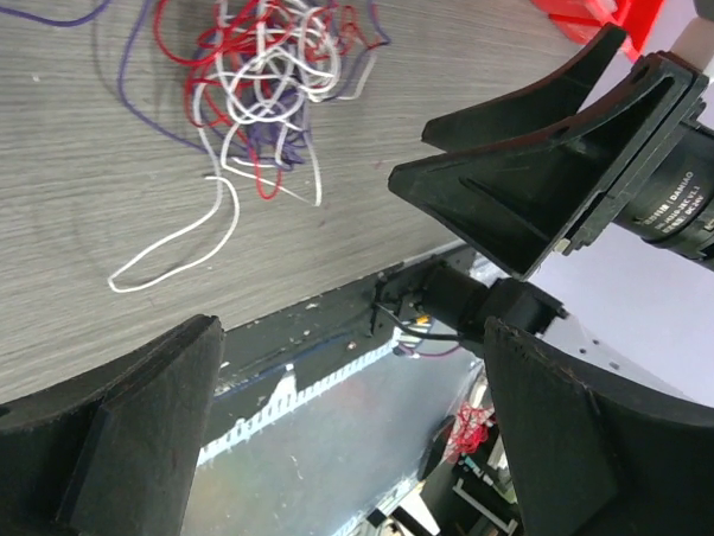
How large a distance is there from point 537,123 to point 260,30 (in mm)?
164

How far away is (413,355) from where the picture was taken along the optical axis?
614 millimetres

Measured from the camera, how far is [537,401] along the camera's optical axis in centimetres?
10.4

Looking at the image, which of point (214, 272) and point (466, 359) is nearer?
point (214, 272)

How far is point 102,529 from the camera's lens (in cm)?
7.9

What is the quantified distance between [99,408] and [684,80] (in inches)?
7.62

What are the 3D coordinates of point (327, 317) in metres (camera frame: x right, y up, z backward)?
(-0.027, -0.046, -0.437)

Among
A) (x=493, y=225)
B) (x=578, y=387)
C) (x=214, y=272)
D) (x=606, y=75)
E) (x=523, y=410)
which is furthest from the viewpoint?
(x=606, y=75)

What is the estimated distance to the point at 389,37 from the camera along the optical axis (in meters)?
0.339

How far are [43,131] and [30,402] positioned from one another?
6.79 inches

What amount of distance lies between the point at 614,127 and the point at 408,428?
647mm

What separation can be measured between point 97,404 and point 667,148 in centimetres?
21.2

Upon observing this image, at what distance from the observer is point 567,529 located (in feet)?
0.294

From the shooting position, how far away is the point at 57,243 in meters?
0.231

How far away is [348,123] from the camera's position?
1.139 feet

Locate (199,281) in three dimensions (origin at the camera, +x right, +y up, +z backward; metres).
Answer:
(-0.104, -0.009, -0.308)

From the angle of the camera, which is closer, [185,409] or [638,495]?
[638,495]

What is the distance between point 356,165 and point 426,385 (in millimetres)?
448

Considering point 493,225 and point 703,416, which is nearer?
point 703,416

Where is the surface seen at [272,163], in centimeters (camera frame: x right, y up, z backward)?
(-5.6, 6.9, -30.6)

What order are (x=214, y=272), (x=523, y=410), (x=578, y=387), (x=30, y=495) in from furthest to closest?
(x=214, y=272)
(x=523, y=410)
(x=578, y=387)
(x=30, y=495)

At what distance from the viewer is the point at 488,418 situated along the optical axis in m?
0.987

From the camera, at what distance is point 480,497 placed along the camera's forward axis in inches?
188.34
